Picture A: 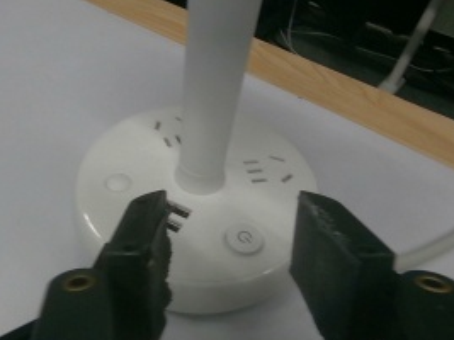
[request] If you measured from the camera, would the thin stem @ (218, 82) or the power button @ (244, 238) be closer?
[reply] thin stem
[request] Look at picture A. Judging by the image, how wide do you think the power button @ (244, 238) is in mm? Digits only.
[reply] 16
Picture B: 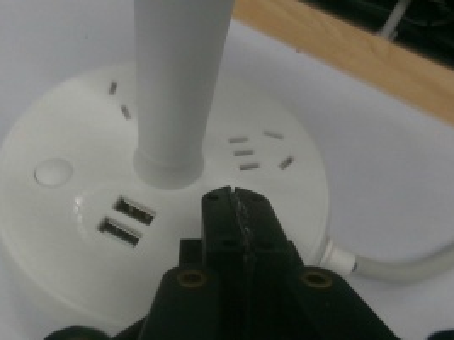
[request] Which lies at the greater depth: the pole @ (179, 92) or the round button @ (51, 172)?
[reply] round button
